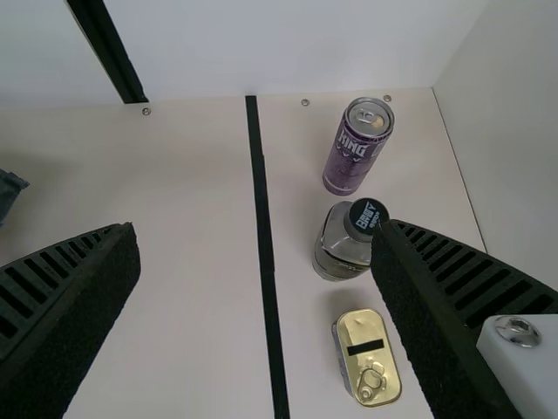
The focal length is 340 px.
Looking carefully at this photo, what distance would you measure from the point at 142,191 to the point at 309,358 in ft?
1.051

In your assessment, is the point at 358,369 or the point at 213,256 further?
the point at 213,256

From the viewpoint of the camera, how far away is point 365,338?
1.271 feet

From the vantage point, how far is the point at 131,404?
1.282 ft

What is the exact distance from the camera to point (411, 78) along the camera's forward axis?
56.2 cm

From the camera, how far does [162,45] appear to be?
455 millimetres

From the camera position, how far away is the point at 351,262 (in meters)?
0.348

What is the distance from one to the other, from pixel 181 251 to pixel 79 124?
0.269m

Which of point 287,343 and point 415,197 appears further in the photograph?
point 415,197

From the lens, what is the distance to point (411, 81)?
571mm

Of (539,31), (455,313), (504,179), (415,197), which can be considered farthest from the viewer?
(415,197)

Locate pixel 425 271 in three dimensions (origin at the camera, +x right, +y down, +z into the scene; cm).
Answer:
(3.7, 1.6, 8.6)

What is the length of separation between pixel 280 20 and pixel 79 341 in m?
0.454

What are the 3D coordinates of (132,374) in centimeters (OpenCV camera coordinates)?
(-17.5, 19.7, 40.2)

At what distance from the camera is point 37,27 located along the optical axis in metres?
0.411

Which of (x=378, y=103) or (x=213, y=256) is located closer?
(x=378, y=103)

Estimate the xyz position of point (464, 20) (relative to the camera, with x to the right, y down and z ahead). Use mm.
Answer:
(255, -260, 467)

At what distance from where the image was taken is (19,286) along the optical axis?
77 millimetres

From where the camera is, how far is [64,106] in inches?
21.13

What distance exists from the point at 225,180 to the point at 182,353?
239 millimetres

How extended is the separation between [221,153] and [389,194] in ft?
0.846

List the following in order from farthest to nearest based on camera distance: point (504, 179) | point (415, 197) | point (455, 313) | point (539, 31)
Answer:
point (415, 197) → point (504, 179) → point (539, 31) → point (455, 313)

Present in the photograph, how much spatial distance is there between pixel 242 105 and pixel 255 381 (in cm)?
40.2
